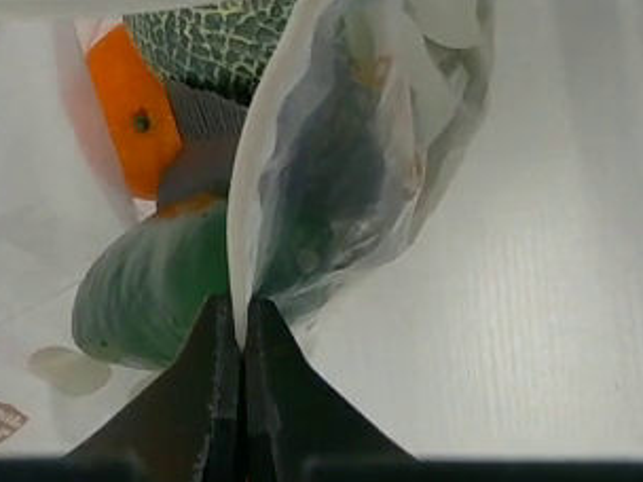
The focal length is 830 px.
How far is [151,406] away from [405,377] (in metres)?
0.269

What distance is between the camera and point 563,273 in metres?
0.312

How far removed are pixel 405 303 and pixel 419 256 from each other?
22mm

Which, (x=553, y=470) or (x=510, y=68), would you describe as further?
(x=510, y=68)

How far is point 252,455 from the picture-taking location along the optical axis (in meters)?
0.081

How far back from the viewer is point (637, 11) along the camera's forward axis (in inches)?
10.98

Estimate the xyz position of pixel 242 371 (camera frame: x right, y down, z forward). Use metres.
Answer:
(-0.011, 0.018, 0.113)

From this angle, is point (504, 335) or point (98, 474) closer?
point (98, 474)

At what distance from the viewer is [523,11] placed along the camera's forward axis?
0.970ft

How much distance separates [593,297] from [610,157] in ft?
0.169

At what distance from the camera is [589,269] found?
0.307 meters

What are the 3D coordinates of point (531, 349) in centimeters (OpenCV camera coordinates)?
(8.0, 4.1, 32.5)

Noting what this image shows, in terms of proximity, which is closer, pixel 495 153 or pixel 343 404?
pixel 343 404

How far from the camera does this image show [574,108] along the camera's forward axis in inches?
11.65

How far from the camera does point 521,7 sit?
0.296 metres

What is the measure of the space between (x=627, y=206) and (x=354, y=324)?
0.122m

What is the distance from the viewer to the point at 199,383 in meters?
0.101
